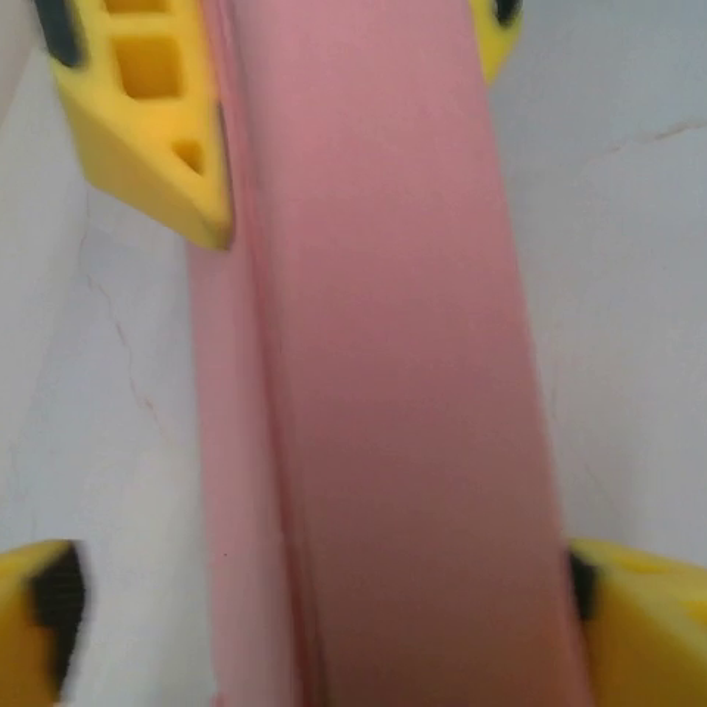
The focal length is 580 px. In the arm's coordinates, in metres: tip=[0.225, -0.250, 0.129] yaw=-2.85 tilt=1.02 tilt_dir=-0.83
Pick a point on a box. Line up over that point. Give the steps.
Box: at (392, 370)
Where the gripper would land: (528, 587)
Gap right in the image ≈ 0.023 m (as if seen from straight overhead; perspective puts the point's pixel left of the landing spot)
Gap up in the image ≈ 0.024 m
Image right, in the arm's axes = (cos(yaw), sin(yaw)) = (cos(-2.85), sin(-2.85)) = (-0.958, -0.287)
Image up, in the arm's axes = (-sin(yaw), cos(yaw)) = (0.287, -0.958)
Move = gap right · image right + gap up · image up = 0.023 · (-0.958, -0.287) + 0.024 · (0.287, -0.958) = (-0.015, -0.030) m
New position = tip + move = (0.225, -0.250) + (-0.015, -0.030) = (0.210, -0.280) m
Distance to move = √((-0.015)² + (-0.030)²) = 0.034 m
Lined up before moving (within 0.02 m)? 0.034 ≥ 0.02, so no
